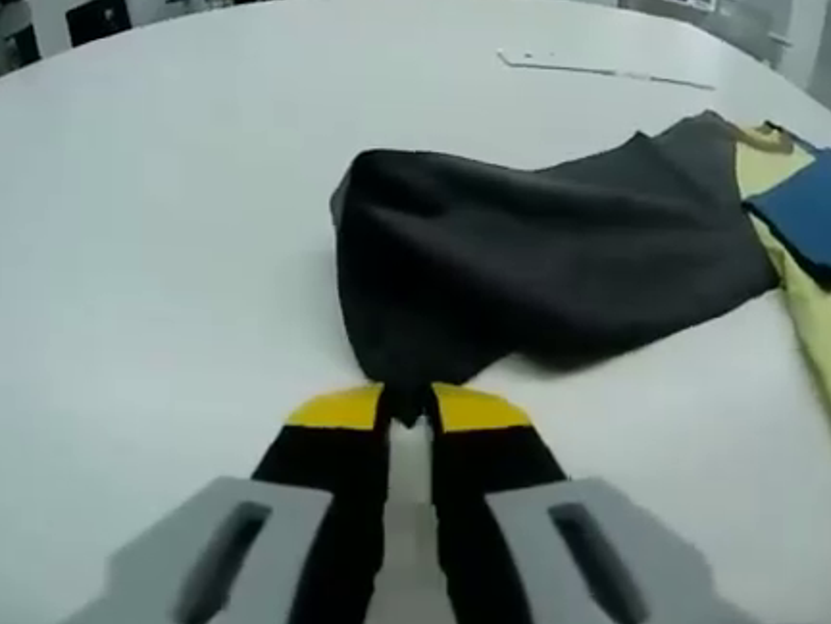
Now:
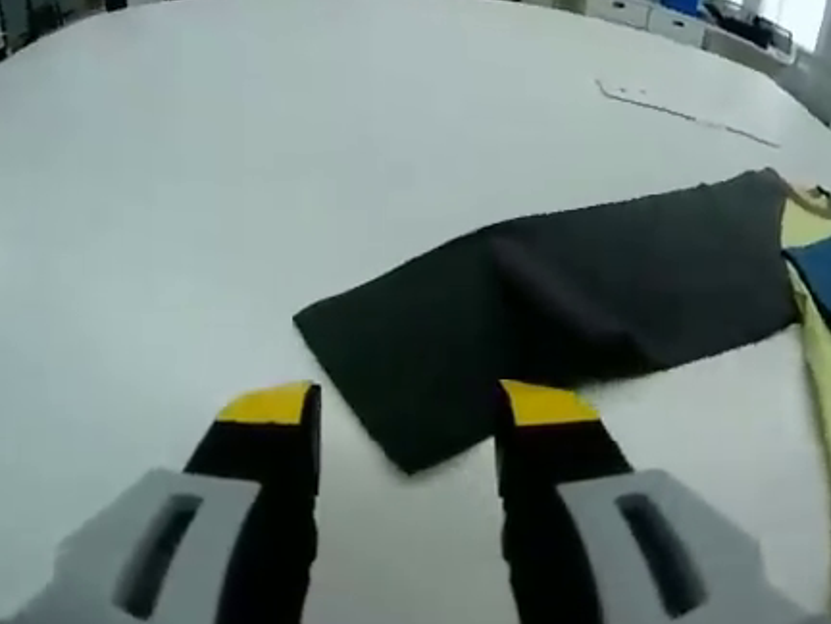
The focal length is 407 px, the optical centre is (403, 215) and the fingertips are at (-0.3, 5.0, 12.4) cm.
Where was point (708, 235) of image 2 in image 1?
[657, 194]
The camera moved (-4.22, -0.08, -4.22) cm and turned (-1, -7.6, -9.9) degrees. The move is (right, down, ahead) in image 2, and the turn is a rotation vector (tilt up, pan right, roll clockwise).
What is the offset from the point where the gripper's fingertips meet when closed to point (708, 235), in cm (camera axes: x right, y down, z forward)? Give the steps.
In image 1: (657, 194)
Lens distortion: too large to triangulate
Estimated depth ≈ 22.7 cm
Right of the camera ≈ 21.5 cm
Down from the camera ≈ 1.5 cm
From the fingertips = (right, down, depth) − fingertips = (21.5, 1.5, 22.7) − (-0.3, 5.0, 12.4) = (21.8, -3.5, 10.3) cm
Between the fingers? no
